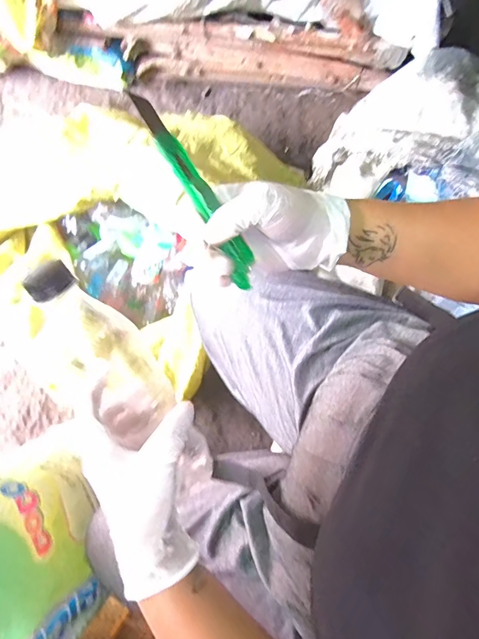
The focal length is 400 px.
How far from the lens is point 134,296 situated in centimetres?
98.7

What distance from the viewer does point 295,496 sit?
37.0 cm

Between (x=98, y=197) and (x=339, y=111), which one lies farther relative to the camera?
(x=339, y=111)

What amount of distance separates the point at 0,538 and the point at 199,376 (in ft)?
1.318

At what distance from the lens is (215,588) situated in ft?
1.031

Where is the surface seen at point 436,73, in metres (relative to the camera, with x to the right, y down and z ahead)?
(0.421, -0.525, 0.860)

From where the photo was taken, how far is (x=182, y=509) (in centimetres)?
47.7

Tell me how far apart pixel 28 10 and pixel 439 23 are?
0.896 m

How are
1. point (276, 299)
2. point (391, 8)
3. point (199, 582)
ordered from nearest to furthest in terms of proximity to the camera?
point (199, 582)
point (276, 299)
point (391, 8)

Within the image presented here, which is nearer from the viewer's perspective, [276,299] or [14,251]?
[276,299]

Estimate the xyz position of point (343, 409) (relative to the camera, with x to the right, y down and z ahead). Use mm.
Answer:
(96, 83, 373)

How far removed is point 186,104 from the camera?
1142mm

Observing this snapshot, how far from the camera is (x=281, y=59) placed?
98.7cm

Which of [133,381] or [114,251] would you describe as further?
[114,251]

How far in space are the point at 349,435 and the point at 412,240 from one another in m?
0.174

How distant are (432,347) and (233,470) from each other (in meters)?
0.289

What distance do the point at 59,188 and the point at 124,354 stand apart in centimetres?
40.1

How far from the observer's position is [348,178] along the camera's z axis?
0.843 metres

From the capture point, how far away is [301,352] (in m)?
0.461

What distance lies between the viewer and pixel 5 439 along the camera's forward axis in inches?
37.75

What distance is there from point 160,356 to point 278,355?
18.24 inches

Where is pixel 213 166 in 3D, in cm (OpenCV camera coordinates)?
(-5.7, -33.1, 86.9)

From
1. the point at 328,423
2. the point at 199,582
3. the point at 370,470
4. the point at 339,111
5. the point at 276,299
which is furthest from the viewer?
the point at 339,111
